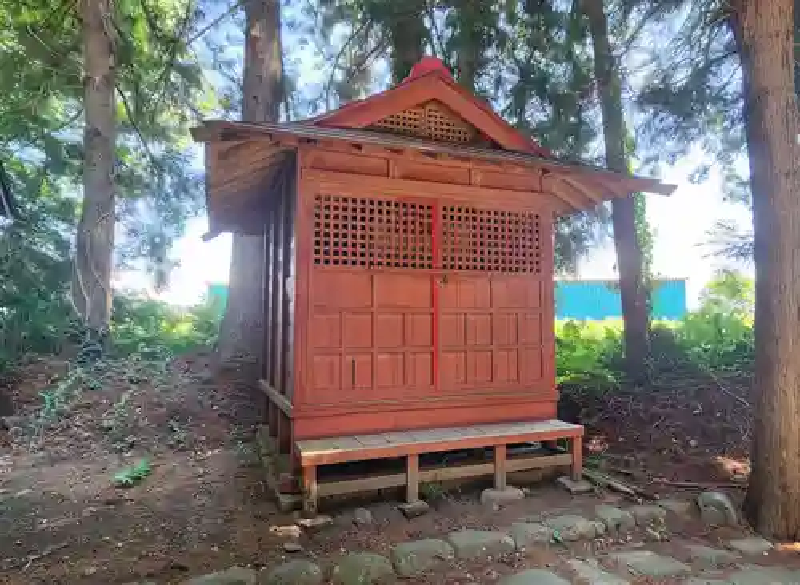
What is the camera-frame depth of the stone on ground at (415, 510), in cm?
462.5
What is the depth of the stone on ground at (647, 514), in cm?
474.6
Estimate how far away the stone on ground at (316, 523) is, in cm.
425.0
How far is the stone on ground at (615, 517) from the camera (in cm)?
460.2
